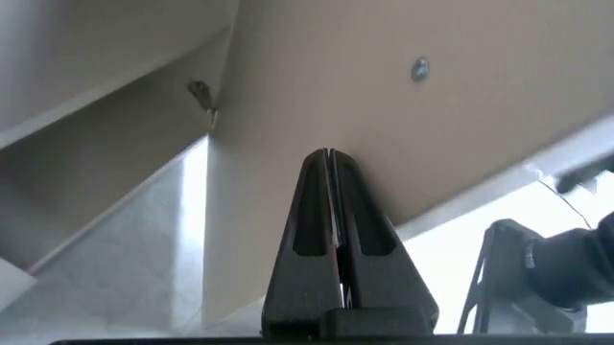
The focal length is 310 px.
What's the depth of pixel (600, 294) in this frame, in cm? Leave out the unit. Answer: 32.7
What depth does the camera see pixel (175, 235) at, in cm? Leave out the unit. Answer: 69.1
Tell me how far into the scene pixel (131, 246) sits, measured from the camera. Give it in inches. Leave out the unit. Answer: 25.3
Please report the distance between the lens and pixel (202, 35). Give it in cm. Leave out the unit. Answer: 44.2
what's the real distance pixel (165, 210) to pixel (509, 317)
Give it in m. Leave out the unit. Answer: 0.660
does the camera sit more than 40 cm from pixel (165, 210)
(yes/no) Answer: yes
